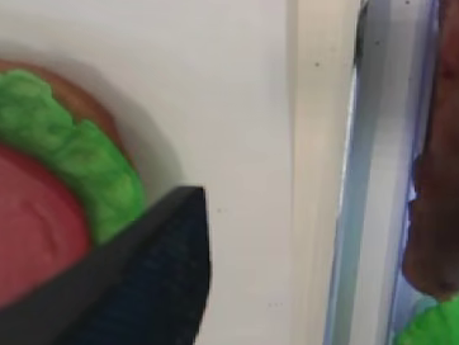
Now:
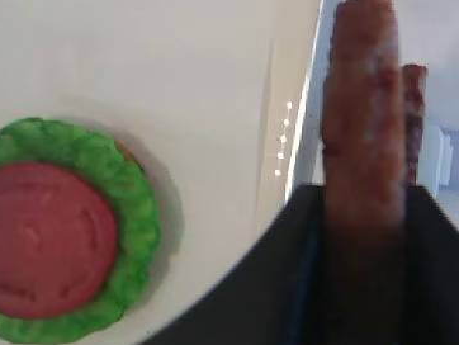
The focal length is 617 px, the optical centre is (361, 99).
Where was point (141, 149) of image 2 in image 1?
[102, 85]
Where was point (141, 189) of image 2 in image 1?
[110, 162]
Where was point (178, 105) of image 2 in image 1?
[149, 14]
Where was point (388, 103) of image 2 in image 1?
moved
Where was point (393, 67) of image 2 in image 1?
moved
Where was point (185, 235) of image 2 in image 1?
hidden
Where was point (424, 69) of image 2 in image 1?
out of view
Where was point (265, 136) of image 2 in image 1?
[299, 59]
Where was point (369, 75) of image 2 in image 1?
moved
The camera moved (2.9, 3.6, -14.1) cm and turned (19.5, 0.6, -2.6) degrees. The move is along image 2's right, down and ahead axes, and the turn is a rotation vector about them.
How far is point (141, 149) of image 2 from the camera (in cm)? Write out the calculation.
Same point in image 1: (102, 85)
Lens distortion: small
With the camera's turn undone = (102, 85) rotated by (-19.5, -0.6, 2.6) degrees = (77, 289)
Parallax in y = 289 - 149 = 140 px
Pixels from centre = 289 - 99 = 190 px
Depth = (focal length * move down - pixels from centre * move ahead) / parallax = (617 * 3.6 - 190 * (-14.1)) / 140 = (2221.2 - (-2679)) / 140 = 4900.2 / 140 = 35.0 cm
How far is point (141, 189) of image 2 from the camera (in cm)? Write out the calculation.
Same point in image 1: (110, 162)
Lens distortion: small
With the camera's turn undone = (110, 162) rotated by (-19.5, -0.6, 2.6) degrees = (70, 378)
Parallax in y = 378 - 189 = 189 px
Pixels from centre = 378 - 99 = 279 px
Depth = (focal length * move down - pixels from centre * move ahead) / parallax = (617 * 3.6 - 279 * (-14.1)) / 189 = (2221.2 - (-3933.9)) / 189 = 6155.1 / 189 = 32.6 cm
